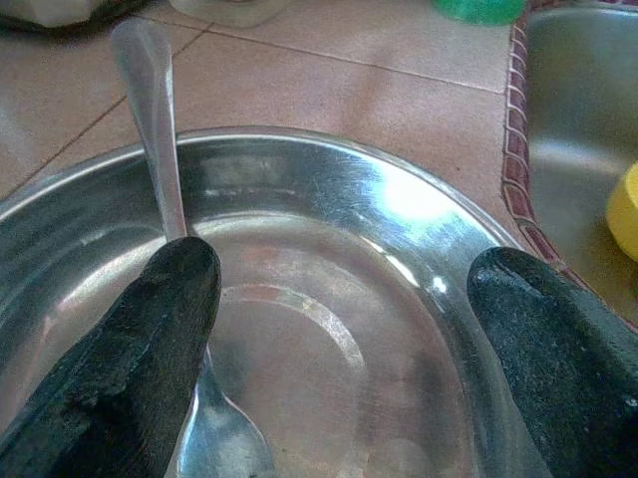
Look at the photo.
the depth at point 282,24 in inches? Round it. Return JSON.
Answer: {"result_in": 10}
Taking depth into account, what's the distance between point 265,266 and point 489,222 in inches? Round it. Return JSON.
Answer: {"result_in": 3}
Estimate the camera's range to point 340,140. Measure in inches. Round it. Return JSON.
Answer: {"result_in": 6}
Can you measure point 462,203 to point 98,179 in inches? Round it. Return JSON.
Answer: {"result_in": 5}
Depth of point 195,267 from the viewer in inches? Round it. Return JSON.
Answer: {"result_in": 3}
